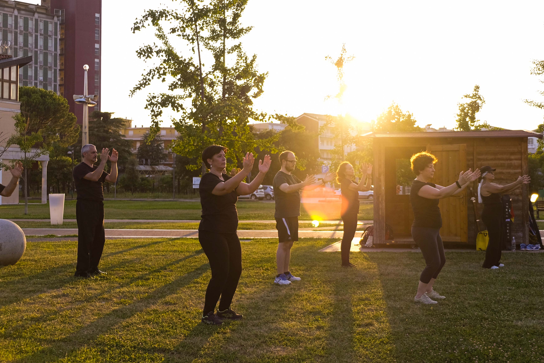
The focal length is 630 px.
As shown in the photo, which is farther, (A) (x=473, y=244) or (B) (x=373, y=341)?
(A) (x=473, y=244)

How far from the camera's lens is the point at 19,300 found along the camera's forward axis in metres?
8.55

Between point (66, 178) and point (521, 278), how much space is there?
67.2m

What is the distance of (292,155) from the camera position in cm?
923

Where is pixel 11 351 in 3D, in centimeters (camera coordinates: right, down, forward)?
(-239, 156, 611)

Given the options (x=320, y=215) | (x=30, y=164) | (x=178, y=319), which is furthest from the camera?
(x=30, y=164)

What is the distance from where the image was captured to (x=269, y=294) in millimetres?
8788

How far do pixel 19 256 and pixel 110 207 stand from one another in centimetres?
2904

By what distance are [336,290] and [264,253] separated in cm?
472

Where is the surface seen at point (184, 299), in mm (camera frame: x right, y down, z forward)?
(-1146, 1561, 8531)

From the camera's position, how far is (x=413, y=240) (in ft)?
34.6

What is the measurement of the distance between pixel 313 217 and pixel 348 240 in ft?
52.8

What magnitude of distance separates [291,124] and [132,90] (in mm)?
4965

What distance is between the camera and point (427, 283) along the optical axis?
794cm

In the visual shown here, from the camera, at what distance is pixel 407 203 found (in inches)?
598

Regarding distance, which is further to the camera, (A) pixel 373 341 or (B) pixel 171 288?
(B) pixel 171 288

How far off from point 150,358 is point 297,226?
5.34 meters

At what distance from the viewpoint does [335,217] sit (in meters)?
29.4

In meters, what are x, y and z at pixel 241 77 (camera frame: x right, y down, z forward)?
(-0.90, -3.07, 18.66)

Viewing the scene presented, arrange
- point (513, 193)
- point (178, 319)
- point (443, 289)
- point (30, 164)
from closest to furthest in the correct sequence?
1. point (178, 319)
2. point (443, 289)
3. point (513, 193)
4. point (30, 164)

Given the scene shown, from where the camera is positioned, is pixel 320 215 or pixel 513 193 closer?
pixel 513 193

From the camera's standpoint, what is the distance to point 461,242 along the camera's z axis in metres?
14.4

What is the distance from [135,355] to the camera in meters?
5.94
